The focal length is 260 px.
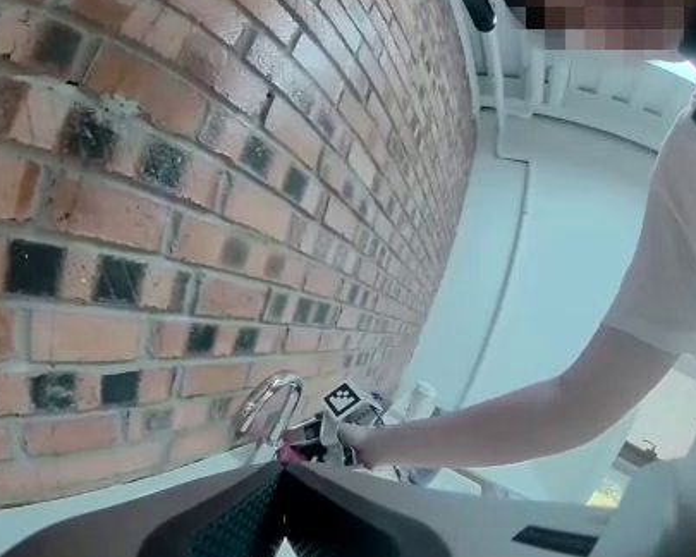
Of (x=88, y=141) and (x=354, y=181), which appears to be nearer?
(x=88, y=141)

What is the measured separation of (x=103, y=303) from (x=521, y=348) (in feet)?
5.877

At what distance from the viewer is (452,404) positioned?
147.1 centimetres

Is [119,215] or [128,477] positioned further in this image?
[128,477]

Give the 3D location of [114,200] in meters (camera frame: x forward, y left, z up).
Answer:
(0.171, 0.197, 0.081)

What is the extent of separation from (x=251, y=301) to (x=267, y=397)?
13.9cm

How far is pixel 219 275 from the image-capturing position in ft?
0.954

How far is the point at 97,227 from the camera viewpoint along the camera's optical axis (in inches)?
6.35

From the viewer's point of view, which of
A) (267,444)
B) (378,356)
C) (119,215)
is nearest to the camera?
(119,215)

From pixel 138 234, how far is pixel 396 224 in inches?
25.33

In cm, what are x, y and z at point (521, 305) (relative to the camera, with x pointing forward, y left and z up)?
(146.2, -103.2, -12.0)

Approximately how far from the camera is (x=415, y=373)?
1.602 metres

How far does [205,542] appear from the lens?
0.124 ft

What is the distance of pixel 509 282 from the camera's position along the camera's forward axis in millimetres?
1510

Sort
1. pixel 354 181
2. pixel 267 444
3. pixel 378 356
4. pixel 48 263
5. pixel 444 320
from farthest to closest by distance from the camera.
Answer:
1. pixel 444 320
2. pixel 378 356
3. pixel 354 181
4. pixel 267 444
5. pixel 48 263

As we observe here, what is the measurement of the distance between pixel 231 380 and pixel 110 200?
0.968ft

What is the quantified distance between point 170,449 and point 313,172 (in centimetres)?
47.5

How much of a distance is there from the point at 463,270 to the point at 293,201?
4.931 feet

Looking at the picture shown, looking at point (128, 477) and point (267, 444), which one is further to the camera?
point (267, 444)

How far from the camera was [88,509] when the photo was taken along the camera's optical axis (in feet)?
0.431

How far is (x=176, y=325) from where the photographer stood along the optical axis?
250 millimetres

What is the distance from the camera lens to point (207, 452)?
32.7 cm

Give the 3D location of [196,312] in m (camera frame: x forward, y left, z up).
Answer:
(0.271, 0.179, -0.035)
